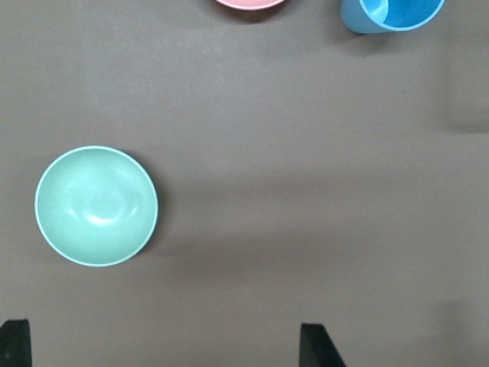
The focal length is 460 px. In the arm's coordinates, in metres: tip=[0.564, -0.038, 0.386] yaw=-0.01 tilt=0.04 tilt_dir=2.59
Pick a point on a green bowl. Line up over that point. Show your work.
Green bowl: at (95, 205)
Where the gripper would land: (197, 184)
Error right in the picture ≈ -0.124 m
Error up in the picture ≈ -0.024 m
Picture right, in the arm's axes = (cos(yaw), sin(yaw)) = (cos(-0.01), sin(-0.01)) = (1.000, -0.010)
Picture up, in the arm's axes = (-sin(yaw), cos(yaw)) = (0.010, 1.000)
Move = error right × picture right + error up × picture up = -0.124 × (1.000, -0.010) + (-0.024) × (0.010, 1.000) = (-0.124, -0.023) m
New position = tip + move = (0.564, -0.038) + (-0.124, -0.023) = (0.440, -0.061) m
Distance to move = √((-0.124)² + (-0.023)²) = 0.126 m
Already lined up (within 0.02 m)? 0.126 ≥ 0.02, so no
